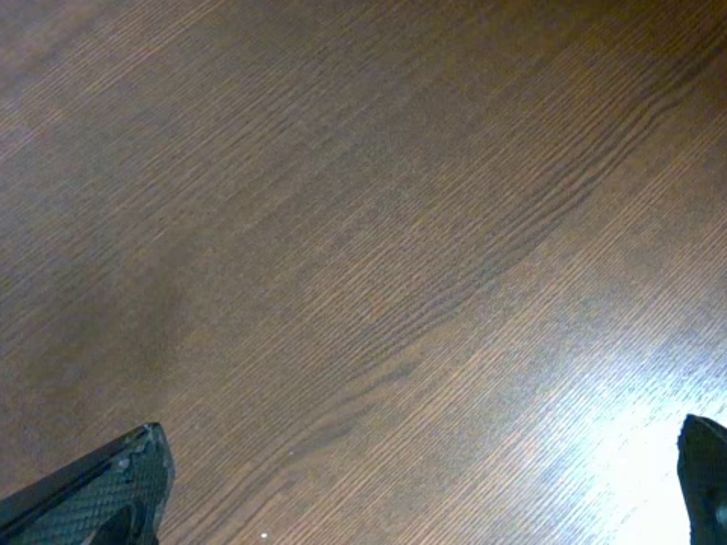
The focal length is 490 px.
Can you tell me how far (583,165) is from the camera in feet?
1.060

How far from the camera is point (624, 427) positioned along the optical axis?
0.287 meters

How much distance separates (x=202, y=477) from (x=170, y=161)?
0.198 m

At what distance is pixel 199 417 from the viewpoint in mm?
297

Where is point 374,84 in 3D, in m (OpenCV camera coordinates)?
(0.008, -0.131, 0.341)

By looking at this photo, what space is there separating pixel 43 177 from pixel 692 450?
37.6 cm

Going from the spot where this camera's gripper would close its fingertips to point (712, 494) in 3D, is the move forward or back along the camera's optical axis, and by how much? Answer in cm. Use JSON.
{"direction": "back", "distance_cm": 2.2}

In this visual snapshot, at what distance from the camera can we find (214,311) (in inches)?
12.21

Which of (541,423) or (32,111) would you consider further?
(32,111)

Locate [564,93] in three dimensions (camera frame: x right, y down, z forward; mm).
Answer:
(142, -127, 335)

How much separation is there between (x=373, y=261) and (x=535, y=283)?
0.105 m

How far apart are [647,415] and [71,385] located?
13.66 inches

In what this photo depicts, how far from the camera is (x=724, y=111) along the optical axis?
0.328m

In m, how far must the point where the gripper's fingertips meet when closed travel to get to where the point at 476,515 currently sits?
0.221

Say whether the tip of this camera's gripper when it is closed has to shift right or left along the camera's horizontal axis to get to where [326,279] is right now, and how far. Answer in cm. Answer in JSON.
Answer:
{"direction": "left", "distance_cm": 3.1}

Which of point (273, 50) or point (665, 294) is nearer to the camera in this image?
point (665, 294)

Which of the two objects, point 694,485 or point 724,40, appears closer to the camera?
point 694,485

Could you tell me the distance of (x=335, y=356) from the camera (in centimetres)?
30.2

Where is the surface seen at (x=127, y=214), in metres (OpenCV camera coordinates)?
(-0.149, -0.037, 0.326)

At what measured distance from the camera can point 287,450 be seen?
291mm

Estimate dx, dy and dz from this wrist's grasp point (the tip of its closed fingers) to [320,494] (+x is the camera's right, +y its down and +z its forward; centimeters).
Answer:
(-3.2, 9.3, 19.1)

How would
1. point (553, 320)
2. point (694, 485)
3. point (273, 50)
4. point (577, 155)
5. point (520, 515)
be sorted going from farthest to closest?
point (273, 50) > point (577, 155) > point (553, 320) > point (520, 515) > point (694, 485)

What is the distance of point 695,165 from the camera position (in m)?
0.321

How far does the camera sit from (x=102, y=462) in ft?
0.270

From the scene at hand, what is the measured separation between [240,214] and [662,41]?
328 millimetres

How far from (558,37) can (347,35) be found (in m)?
0.153

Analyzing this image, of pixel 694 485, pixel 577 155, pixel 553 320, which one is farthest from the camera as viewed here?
pixel 577 155
